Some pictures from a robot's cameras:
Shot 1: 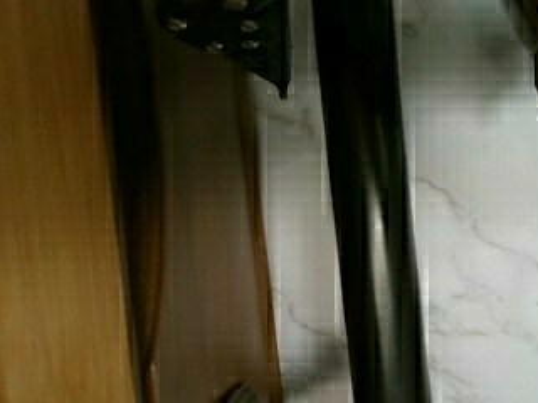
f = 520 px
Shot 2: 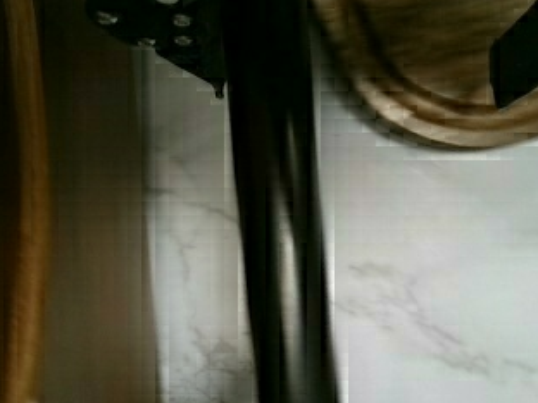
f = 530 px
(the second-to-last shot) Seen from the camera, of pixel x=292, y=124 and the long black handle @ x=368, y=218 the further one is pixel x=292, y=124.
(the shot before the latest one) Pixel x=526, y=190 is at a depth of 20cm.
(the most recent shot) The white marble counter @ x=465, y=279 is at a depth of 21cm.
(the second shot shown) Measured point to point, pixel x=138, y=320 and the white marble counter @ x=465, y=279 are 13cm apart.
